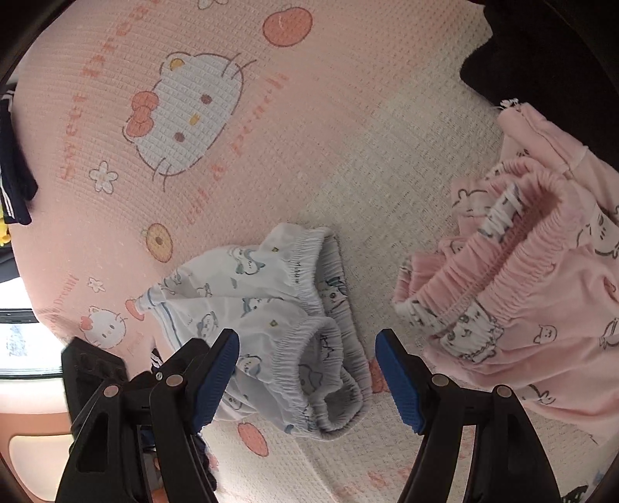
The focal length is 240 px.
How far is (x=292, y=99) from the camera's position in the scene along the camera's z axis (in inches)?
7.53

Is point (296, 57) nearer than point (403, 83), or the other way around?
point (403, 83)

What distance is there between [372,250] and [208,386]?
0.123m

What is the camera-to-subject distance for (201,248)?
0.289 m

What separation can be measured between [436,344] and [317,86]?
0.721ft

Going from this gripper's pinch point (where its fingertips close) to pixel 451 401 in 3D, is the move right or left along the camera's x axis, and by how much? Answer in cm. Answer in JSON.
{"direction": "right", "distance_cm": 4.2}

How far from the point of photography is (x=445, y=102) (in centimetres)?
10.9

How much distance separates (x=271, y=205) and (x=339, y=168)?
74 millimetres

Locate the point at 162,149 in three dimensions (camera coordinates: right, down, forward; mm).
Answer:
(-203, -153, 254)

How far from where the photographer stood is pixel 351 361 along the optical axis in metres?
0.160

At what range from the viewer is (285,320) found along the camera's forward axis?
6.60 inches

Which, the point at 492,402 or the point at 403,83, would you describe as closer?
the point at 492,402

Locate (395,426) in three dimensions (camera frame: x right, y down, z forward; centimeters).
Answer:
(6.3, 12.3, 14.0)

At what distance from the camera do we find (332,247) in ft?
0.553

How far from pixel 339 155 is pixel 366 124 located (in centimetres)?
3.2

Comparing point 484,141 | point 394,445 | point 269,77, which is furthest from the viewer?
point 269,77

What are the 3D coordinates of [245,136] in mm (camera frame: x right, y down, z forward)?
(-73, -140, 233)

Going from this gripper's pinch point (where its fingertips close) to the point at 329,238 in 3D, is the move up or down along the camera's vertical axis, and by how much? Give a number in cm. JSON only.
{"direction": "up", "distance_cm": 5.3}

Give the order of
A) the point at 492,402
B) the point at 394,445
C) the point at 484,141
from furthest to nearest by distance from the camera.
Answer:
the point at 394,445 > the point at 484,141 > the point at 492,402

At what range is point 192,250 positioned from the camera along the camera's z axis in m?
0.304

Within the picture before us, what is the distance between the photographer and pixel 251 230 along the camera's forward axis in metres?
0.227

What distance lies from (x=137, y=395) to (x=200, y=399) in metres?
0.028

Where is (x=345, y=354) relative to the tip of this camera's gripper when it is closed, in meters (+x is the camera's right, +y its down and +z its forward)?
(0.024, 0.030, 0.033)

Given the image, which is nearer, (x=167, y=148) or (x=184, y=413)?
(x=184, y=413)

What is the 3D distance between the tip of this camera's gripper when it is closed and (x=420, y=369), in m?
0.067

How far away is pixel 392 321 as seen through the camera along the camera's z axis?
14.5 centimetres

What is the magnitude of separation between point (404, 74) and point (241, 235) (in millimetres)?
210
